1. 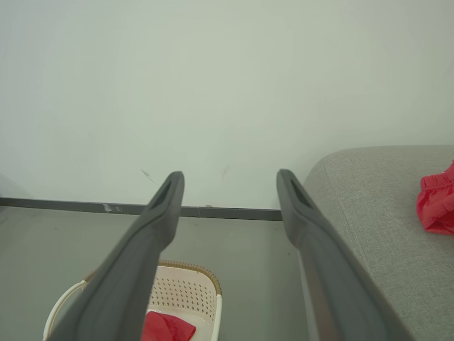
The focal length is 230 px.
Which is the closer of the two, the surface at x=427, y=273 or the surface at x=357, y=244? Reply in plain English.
Pretty sure it's the surface at x=427, y=273.
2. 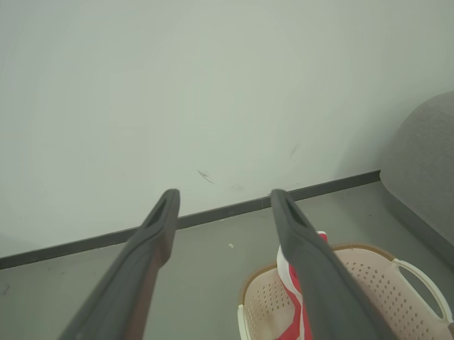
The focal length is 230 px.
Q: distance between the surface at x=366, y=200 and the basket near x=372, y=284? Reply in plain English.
~0.346 m
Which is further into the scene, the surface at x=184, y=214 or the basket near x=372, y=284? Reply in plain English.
The surface at x=184, y=214 is farther.
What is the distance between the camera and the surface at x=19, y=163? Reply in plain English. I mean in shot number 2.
Looks like 0.499 m.
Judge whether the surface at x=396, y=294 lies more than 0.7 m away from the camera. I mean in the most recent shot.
no
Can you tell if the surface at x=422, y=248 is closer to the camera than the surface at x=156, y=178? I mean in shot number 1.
yes
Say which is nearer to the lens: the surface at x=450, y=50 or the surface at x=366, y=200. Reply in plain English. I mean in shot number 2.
I'd say the surface at x=450, y=50.
